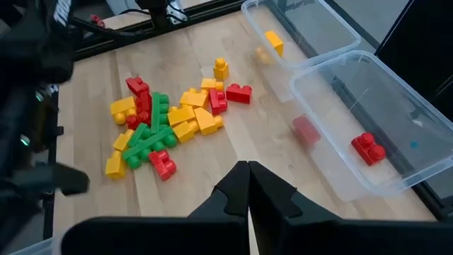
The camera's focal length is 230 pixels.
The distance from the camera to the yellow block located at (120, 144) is 20.8 inches.
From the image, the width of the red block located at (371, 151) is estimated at 1.5 inches.
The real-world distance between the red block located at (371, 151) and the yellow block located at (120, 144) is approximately 21.7 inches.
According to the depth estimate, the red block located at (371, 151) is 18.5 inches from the camera.
